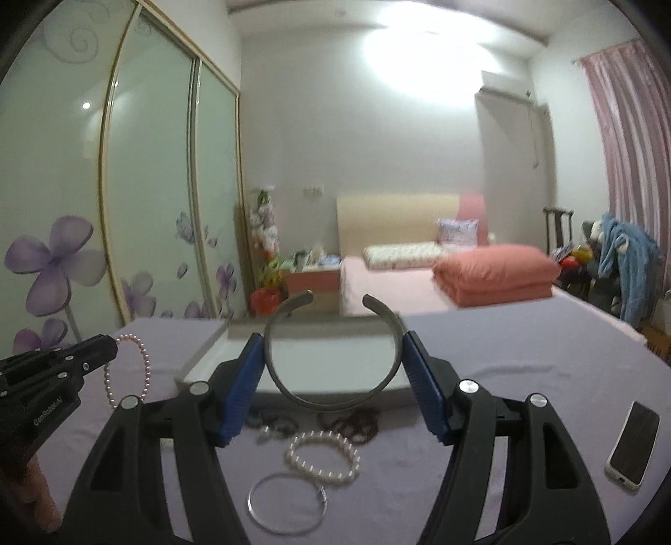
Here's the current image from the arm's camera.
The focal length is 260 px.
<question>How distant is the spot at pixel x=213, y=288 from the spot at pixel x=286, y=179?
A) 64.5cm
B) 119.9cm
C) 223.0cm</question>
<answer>B) 119.9cm</answer>
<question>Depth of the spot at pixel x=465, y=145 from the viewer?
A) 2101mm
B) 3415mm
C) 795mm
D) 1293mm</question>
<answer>A) 2101mm</answer>
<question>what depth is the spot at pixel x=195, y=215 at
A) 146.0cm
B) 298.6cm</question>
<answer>A) 146.0cm</answer>
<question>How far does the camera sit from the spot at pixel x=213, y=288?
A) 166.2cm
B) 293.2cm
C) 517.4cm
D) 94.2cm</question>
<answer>A) 166.2cm</answer>
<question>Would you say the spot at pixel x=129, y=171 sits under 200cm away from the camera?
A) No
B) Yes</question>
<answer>B) Yes</answer>
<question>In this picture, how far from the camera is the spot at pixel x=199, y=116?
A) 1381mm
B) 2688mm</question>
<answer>A) 1381mm</answer>
